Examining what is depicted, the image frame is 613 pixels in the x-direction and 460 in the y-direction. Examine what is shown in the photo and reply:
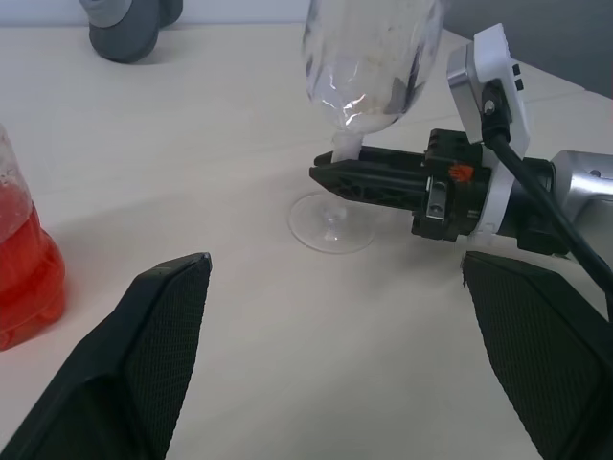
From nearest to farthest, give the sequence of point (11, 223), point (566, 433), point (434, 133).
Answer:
point (566, 433) → point (11, 223) → point (434, 133)

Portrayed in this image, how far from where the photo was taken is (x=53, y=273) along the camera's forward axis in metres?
0.192

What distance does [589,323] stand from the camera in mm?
64

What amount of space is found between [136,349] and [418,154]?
207 millimetres

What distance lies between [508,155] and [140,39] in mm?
413

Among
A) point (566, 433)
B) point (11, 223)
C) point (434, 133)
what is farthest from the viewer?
point (434, 133)

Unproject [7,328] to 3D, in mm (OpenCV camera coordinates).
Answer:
(-145, 47, 179)

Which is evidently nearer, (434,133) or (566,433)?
(566,433)

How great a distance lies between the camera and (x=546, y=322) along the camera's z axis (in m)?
0.069

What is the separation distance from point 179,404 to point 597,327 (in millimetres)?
79

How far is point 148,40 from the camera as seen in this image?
1.383 ft

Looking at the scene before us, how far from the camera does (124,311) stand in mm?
67

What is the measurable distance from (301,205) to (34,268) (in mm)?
177

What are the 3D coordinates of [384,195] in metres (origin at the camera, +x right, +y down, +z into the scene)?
(0.046, -0.022, 0.228)

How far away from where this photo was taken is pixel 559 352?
66 mm

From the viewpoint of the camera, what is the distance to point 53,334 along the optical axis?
196mm

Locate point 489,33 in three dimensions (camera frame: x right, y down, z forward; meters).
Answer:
(0.082, -0.090, 0.168)

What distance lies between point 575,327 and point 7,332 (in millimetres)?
231

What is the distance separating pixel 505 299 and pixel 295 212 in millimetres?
217

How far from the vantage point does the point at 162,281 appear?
75 millimetres

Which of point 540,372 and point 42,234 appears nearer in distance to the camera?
point 540,372

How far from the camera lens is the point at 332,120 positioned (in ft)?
0.664
